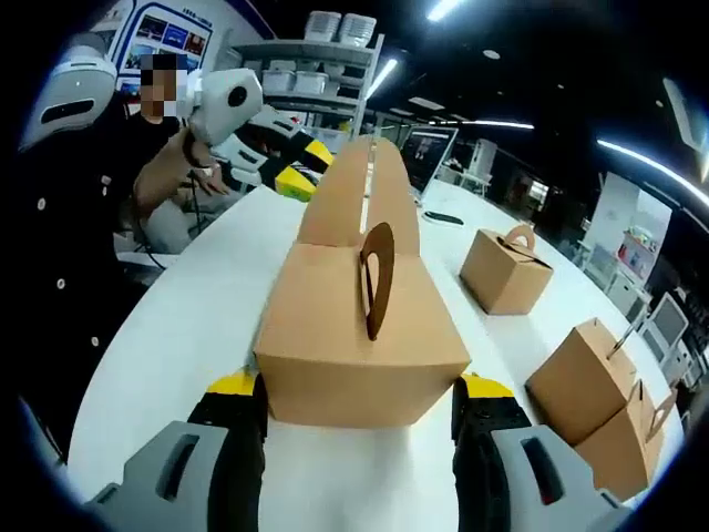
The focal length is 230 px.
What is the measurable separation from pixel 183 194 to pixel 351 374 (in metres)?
1.117

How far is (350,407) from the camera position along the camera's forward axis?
10.2cm

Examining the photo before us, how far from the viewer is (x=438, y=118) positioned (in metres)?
4.839

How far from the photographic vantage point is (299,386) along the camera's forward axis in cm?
8.9

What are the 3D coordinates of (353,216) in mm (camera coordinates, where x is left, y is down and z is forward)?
(3, -33, 153)

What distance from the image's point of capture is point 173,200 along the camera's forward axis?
2.484 ft

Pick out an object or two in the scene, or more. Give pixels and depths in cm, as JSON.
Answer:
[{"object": "white table", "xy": [167, 333], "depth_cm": 14.8}, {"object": "paper box", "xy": [360, 333], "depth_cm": 9.5}]

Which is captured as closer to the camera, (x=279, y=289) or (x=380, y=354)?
(x=380, y=354)

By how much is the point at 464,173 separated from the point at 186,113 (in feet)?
19.511

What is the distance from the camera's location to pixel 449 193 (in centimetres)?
108.9

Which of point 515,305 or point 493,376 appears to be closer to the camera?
point 493,376

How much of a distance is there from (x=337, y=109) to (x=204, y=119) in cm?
261.5

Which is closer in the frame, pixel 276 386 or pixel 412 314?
pixel 276 386

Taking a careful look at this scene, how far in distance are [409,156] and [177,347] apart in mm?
854

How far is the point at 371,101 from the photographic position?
4972 millimetres

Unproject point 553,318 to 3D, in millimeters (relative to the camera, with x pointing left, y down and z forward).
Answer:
(-334, 88, 293)

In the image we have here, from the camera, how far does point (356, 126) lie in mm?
1811

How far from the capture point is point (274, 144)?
8.40 inches
